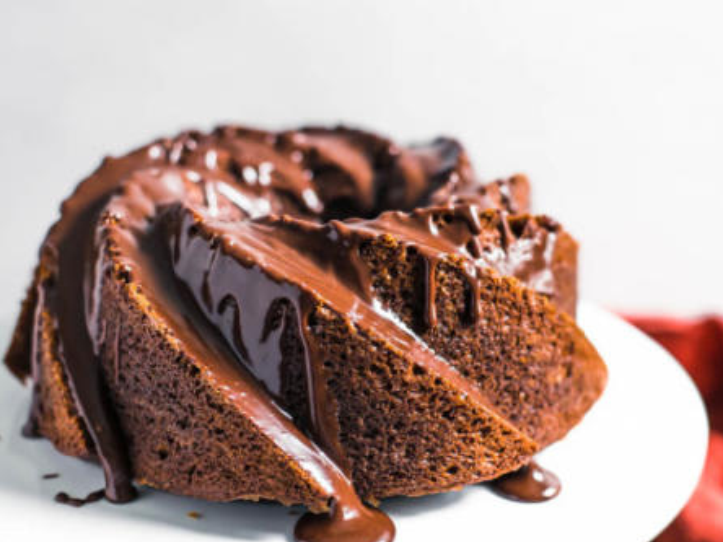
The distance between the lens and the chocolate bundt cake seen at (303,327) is 58.8 centimetres.
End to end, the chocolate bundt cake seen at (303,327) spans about 22.5 centimetres.
